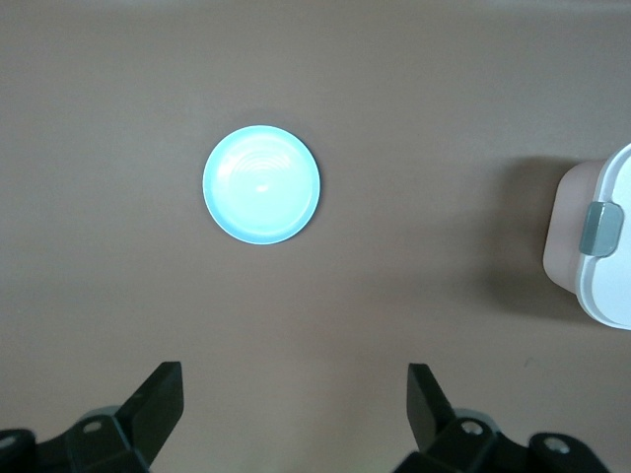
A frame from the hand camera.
Planning a pinch grasp on the empty light-blue plate: how wide is it? Answer: 18.6 cm
Please compute the straight-line distance between the empty light-blue plate at (262,185) and the box at (613,286). Answer: 49.4 cm
How far back from the lens is the box? Answer: 46.8 cm
